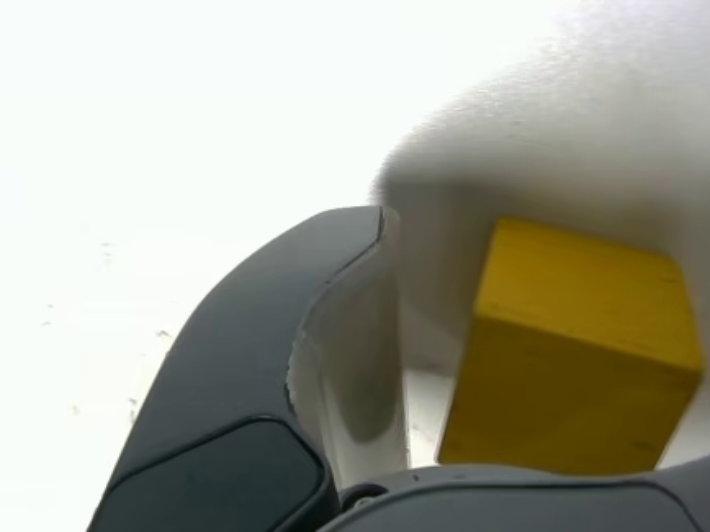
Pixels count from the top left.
is the camera less than 4.9 inches away from the spot at pixel [170, 149] no
the white table at [118, 125] further from lens than the yellow cube at [575, 354] yes
The spot at pixel [411, 275] or the spot at pixel [656, 364]: which one is farther away from the camera? spot at pixel [411, 275]
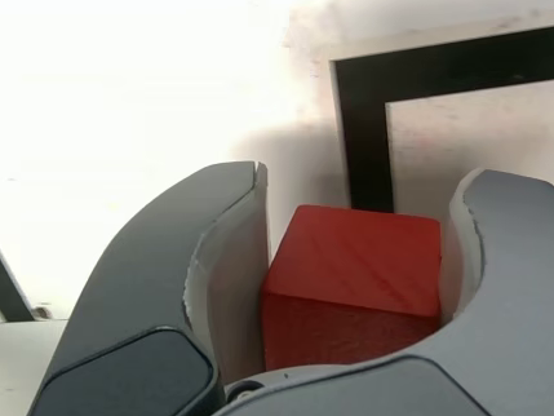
is the camera less than 6 inches away from the spot at pixel [441, 176] no
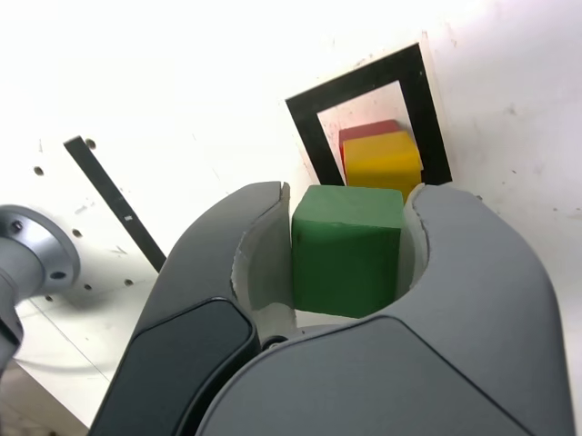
is the camera less than 1.9 inches away from the green cube at [350, 250] no
